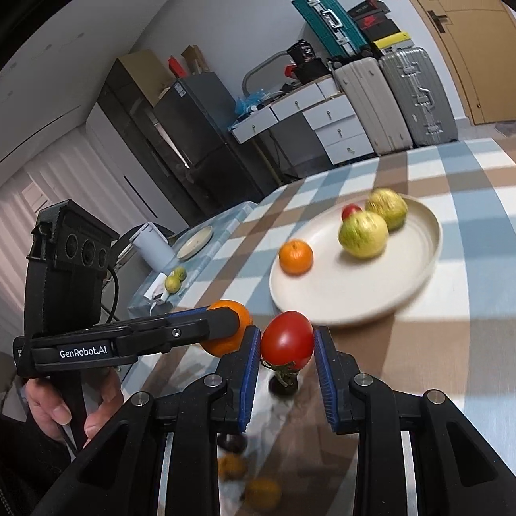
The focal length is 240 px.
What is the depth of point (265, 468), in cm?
14.6
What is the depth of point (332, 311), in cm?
23.2
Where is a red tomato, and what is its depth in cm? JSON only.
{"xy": [287, 337], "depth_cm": 11.9}
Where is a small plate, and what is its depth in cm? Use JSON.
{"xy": [195, 242], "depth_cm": 98.4}
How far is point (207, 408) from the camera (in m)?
0.063
